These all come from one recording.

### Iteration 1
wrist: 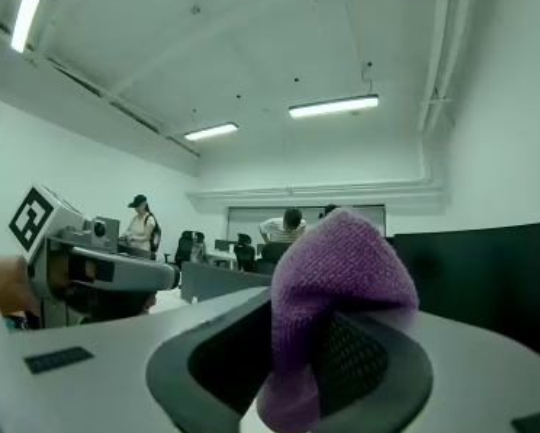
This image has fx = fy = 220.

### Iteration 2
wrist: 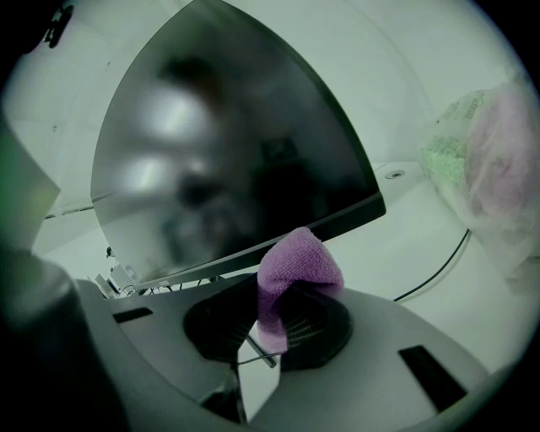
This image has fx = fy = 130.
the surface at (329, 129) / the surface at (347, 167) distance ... 0.1 ft.
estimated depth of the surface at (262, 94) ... 0.2 ft.
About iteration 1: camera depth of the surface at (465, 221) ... 7.7 ft.
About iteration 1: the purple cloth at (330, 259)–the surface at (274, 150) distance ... 15.4 ft.
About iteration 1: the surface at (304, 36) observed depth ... 6.8 ft.
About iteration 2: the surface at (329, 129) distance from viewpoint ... 0.2 ft.
